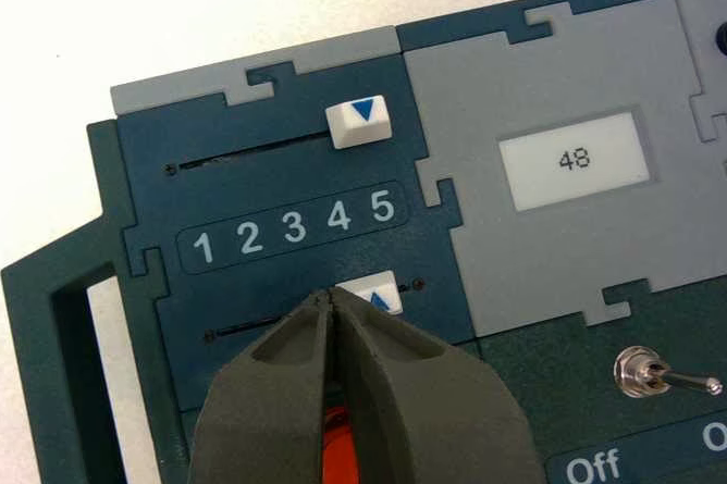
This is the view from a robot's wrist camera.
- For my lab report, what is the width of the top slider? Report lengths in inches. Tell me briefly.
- I'd say 0.7 in.
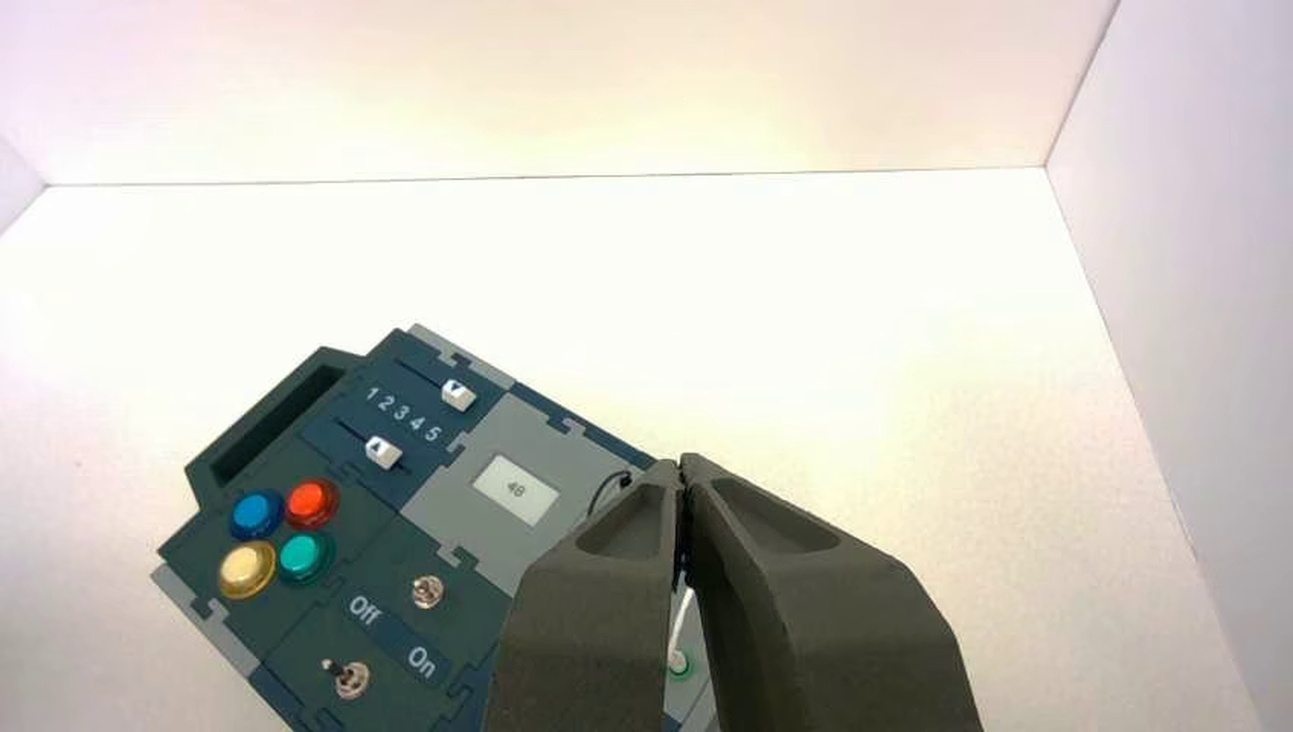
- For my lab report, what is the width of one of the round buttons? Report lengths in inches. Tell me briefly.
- I'd say 1.2 in.
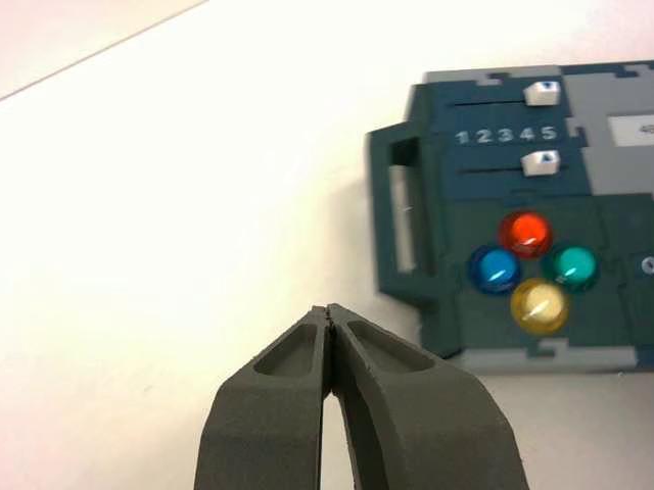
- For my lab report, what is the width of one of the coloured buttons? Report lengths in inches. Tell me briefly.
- I'd say 1.2 in.
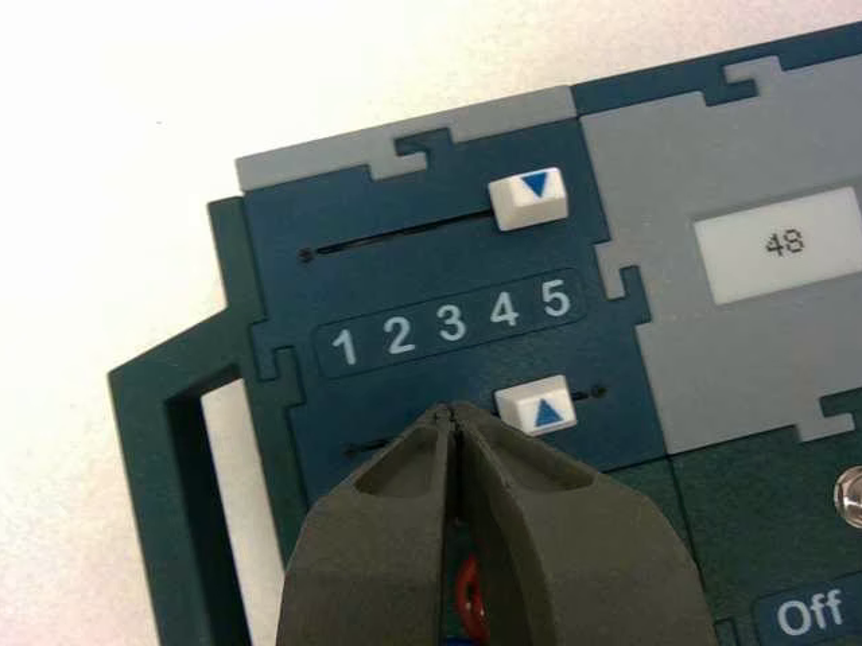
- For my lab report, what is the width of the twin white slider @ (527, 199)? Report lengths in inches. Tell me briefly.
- I'd say 0.8 in.
